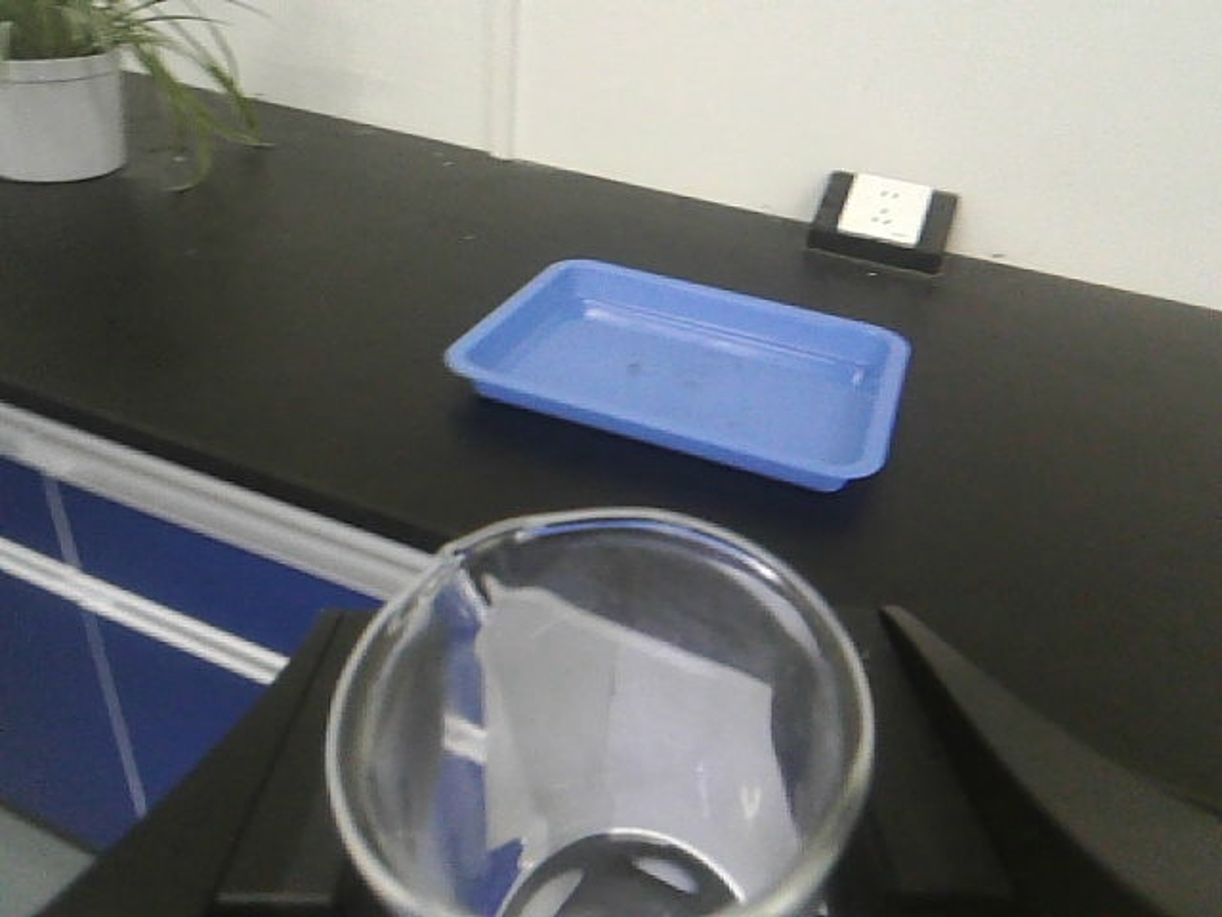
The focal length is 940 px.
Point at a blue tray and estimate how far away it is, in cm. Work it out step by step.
Location: (774, 390)
Endpoints: (486, 317), (892, 419)
Span in the image = √((892 − 486)² + (419 − 317)²) = 419 px
Real span ≈ 32.8 cm
Depth = focal length × real span / span in the image = 940 × 32.8 / 419 = 73.6 cm
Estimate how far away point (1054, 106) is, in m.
1.002
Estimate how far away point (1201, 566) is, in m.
0.629
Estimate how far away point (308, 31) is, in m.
1.292
